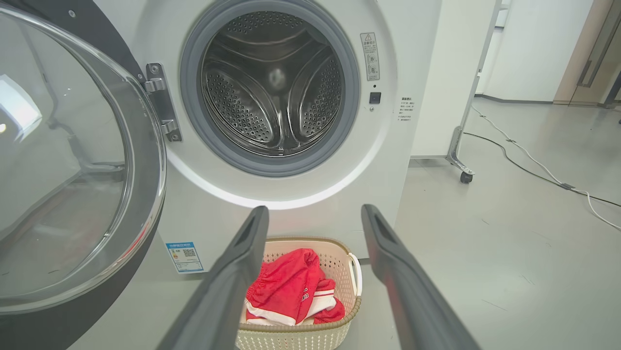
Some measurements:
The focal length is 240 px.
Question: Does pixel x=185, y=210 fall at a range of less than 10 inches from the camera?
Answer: no

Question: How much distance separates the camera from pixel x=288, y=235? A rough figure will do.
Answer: approximately 24 inches

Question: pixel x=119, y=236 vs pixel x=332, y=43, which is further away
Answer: pixel x=332, y=43

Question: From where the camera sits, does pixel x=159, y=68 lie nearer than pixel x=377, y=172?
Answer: yes

